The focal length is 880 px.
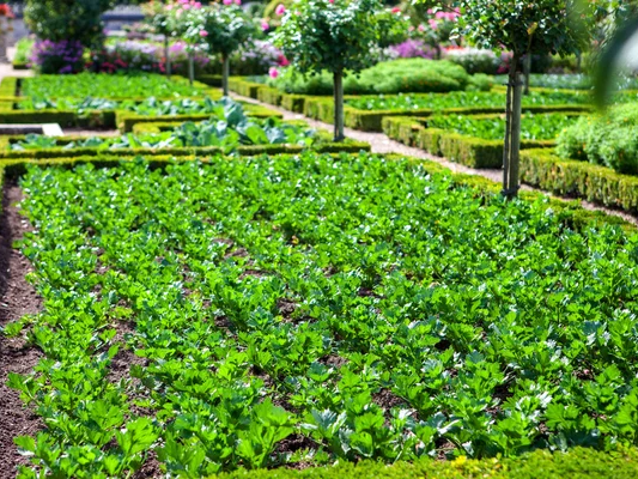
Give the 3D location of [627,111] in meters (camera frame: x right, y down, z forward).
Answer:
(3.37, -1.39, 9.72)

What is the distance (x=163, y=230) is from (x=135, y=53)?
20.5 m

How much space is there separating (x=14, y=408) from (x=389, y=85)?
15970 millimetres

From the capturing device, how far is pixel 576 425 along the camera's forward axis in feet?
10.7

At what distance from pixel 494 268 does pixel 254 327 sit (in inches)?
67.5

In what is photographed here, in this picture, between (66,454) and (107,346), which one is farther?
(107,346)

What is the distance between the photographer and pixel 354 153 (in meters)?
10.8

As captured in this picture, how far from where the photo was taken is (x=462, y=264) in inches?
225

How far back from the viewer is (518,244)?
20.9 feet

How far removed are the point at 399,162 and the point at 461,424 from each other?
6523 mm

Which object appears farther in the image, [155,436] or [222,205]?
[222,205]

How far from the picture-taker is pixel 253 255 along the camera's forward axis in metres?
6.35

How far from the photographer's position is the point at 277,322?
194 inches

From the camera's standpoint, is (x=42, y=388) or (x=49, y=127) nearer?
(x=42, y=388)

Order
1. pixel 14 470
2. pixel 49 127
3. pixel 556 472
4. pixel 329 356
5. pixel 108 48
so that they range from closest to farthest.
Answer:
pixel 556 472 → pixel 14 470 → pixel 329 356 → pixel 49 127 → pixel 108 48

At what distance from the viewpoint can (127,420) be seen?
12.9 feet

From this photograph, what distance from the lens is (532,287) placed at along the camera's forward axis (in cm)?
491

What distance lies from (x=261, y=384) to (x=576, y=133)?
24.3ft

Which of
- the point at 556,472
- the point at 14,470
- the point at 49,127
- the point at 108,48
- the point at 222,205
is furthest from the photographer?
the point at 108,48

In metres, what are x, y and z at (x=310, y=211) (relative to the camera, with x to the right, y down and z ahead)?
(-0.07, -0.24, 7.51)

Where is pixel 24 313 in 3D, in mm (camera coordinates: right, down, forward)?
(-1899, 475, 5678)

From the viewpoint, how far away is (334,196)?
801cm

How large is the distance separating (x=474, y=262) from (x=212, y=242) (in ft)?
6.55
